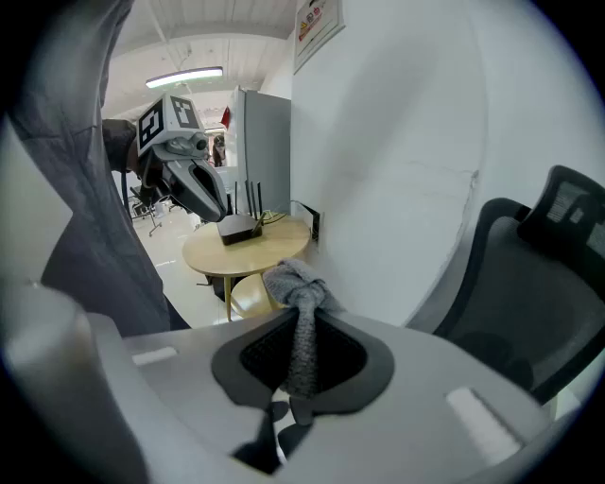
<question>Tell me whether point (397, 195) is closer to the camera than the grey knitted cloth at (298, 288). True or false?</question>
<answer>False</answer>
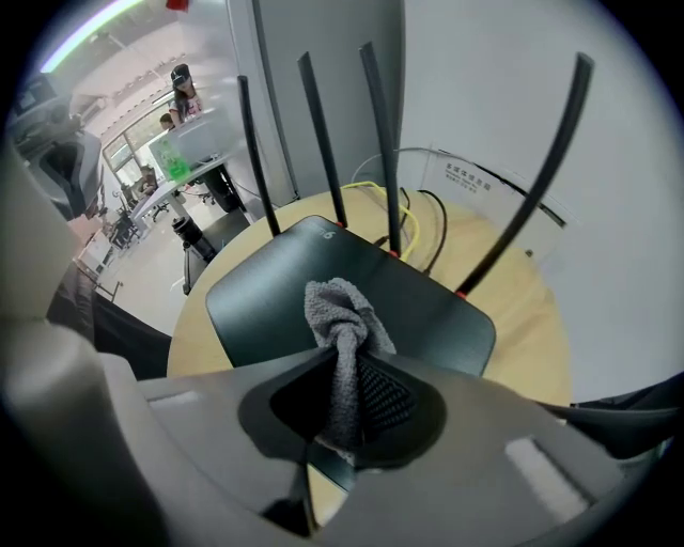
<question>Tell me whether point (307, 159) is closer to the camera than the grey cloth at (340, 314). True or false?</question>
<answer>False</answer>
